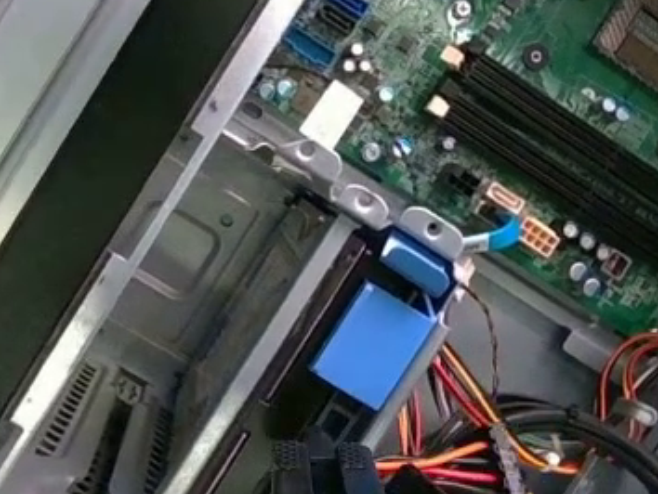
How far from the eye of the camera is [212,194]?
32.1 centimetres

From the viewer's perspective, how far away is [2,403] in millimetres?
154

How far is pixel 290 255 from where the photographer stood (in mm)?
254

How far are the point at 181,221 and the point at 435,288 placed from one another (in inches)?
6.81

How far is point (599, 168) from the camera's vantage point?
32.4 centimetres

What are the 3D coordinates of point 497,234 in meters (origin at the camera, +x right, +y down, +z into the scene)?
(0.062, -0.005, 0.278)

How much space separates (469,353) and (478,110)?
0.112 metres

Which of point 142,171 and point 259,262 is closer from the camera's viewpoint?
point 142,171

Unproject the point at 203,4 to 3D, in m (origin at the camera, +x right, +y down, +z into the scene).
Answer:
(-0.026, -0.051, 0.149)

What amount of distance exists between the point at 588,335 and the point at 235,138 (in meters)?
0.239

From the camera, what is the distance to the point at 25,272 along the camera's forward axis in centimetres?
15.1

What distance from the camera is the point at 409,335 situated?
0.599 feet

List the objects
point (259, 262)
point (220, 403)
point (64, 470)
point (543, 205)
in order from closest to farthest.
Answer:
point (220, 403) → point (64, 470) → point (259, 262) → point (543, 205)

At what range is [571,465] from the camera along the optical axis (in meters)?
0.311

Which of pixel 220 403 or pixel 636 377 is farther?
pixel 636 377

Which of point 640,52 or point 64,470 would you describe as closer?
point 64,470

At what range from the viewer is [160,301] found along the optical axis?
0.325m

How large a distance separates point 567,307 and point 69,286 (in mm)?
255

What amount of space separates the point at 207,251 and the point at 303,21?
108 millimetres

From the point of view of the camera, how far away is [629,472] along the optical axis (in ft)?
1.007

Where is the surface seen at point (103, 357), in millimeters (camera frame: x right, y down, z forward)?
(-98, 48, 318)

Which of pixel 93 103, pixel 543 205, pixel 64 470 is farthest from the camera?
pixel 543 205

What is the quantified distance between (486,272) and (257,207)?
4.24 inches
